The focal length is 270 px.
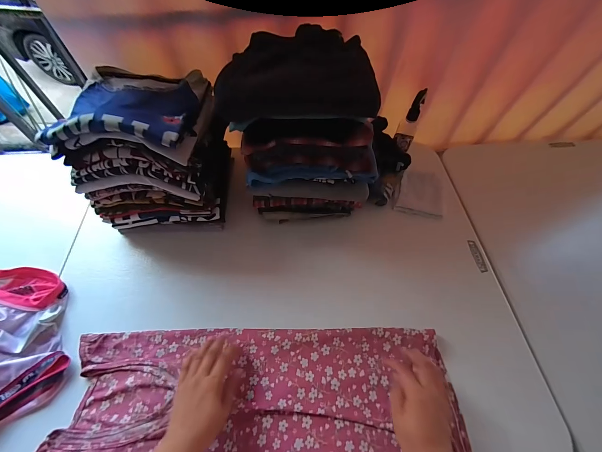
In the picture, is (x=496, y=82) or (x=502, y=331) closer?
(x=502, y=331)

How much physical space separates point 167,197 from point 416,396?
0.525m

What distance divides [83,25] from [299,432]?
2.663ft

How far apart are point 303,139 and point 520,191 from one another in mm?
815

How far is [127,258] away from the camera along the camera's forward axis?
57.9 cm

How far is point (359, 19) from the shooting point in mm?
547

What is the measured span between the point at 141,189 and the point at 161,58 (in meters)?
0.300

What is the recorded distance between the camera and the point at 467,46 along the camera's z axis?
0.584 metres

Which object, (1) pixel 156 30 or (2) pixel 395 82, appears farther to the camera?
(2) pixel 395 82

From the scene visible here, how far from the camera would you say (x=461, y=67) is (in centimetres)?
61.9

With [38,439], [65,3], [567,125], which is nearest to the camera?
[38,439]

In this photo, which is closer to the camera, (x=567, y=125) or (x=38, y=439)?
(x=38, y=439)

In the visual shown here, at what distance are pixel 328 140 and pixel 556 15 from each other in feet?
1.749

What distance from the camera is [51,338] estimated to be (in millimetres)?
490

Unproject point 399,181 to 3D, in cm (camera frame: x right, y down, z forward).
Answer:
(25.4, -11.5, 69.8)

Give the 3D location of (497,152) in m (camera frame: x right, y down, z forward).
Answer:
(0.642, -0.239, 0.883)

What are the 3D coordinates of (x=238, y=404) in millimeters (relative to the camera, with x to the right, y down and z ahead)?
(-100, 285, 433)

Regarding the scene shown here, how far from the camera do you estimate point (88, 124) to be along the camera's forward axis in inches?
15.76

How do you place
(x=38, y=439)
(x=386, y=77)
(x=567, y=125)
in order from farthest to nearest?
1. (x=567, y=125)
2. (x=386, y=77)
3. (x=38, y=439)

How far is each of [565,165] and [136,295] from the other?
1.222 metres

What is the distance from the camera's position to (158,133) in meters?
0.414

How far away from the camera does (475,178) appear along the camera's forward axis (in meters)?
0.941

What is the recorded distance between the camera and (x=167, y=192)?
0.509m
